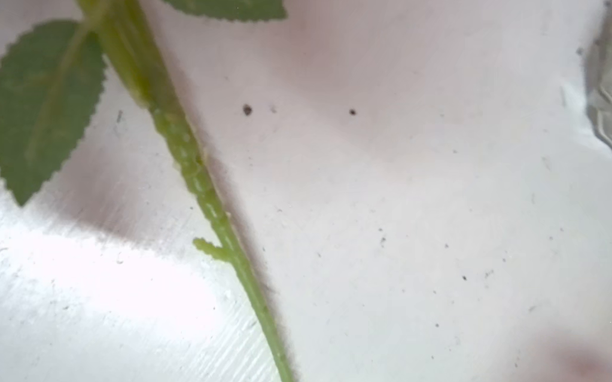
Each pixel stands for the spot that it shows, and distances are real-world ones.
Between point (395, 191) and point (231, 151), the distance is 2.6 inches.
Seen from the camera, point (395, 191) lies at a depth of 5.9 inches.
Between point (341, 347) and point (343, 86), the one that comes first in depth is point (343, 86).
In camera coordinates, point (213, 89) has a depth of 4.1 inches.
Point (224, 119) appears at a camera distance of 4.3 inches.
